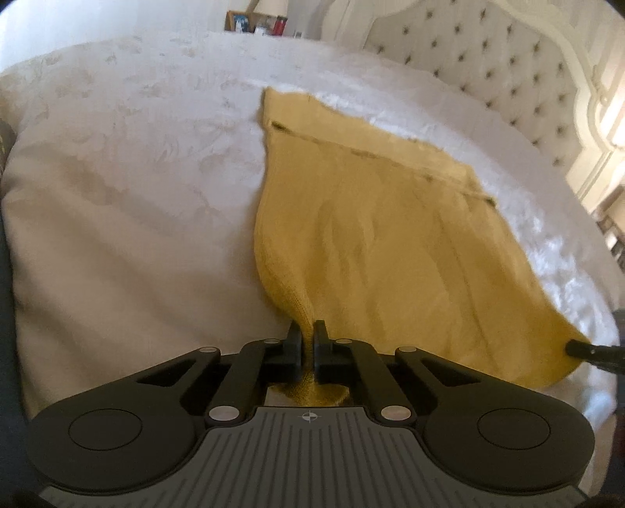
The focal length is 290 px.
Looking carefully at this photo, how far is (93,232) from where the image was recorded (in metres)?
0.15

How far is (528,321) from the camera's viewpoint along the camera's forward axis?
24.2 cm

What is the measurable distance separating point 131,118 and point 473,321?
1.293 ft

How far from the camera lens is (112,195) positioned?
0.17 meters

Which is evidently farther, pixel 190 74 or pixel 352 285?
pixel 190 74

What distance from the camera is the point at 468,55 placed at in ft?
3.08

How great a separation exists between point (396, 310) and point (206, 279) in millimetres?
132

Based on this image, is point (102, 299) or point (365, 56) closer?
point (102, 299)

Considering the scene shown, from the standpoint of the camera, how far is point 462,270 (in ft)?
0.86

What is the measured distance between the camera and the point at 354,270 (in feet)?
0.71

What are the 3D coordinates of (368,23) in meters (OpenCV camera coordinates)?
(0.306, -1.185, 1.079)

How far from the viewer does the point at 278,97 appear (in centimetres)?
39.8

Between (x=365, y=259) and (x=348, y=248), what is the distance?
0.02 metres

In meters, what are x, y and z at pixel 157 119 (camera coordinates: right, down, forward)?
(-0.163, -0.149, 0.255)

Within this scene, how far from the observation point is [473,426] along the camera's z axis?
0.05 m

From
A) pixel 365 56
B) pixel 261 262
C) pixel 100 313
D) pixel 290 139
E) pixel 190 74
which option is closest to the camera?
pixel 100 313

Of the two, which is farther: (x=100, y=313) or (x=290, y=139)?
(x=290, y=139)

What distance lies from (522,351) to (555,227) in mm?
578

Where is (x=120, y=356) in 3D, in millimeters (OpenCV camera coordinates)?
(-91, 48, 113)

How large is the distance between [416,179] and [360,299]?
9.42 inches

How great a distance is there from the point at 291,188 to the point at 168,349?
178 mm

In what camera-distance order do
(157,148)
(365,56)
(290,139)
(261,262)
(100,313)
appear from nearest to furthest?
1. (100,313)
2. (261,262)
3. (157,148)
4. (290,139)
5. (365,56)

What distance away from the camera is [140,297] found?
0.14 m
